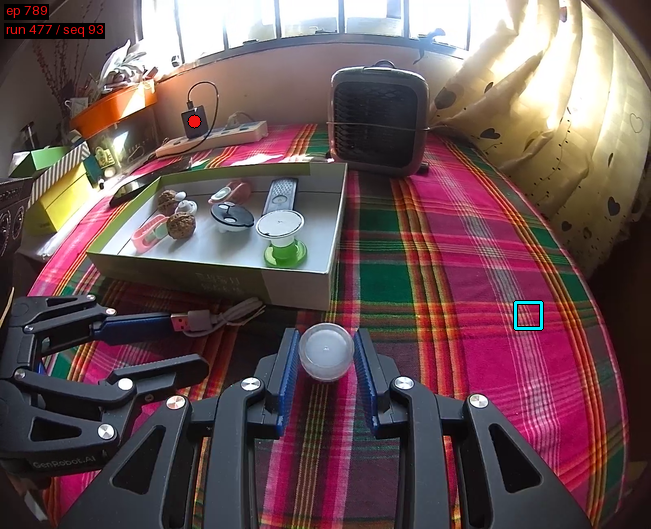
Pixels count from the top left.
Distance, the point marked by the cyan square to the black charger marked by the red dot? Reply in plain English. My estimate is 597 mm.
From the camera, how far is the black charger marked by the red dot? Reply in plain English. Estimated at 394 mm.
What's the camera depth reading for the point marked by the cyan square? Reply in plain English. Its depth is about 142 mm.
